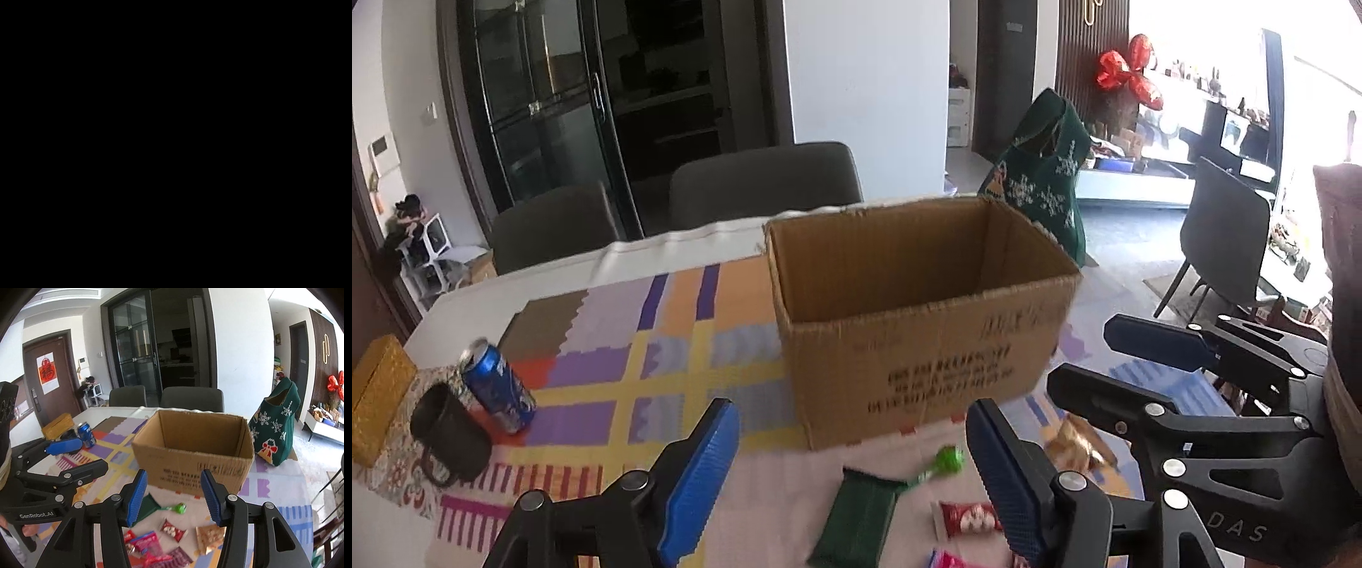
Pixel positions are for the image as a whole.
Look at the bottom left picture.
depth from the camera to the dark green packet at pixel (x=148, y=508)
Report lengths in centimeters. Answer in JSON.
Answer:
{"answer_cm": 26.7}
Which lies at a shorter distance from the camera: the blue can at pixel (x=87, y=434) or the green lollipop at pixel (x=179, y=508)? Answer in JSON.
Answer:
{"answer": "green lollipop"}
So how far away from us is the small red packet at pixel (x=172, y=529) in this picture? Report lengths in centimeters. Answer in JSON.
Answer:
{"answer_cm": 21.7}
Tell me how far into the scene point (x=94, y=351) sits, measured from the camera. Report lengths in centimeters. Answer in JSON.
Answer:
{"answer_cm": 153.4}
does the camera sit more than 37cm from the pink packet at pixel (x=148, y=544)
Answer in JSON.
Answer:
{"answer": false}
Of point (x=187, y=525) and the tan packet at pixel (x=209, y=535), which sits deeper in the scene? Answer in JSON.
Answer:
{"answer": "point (x=187, y=525)"}
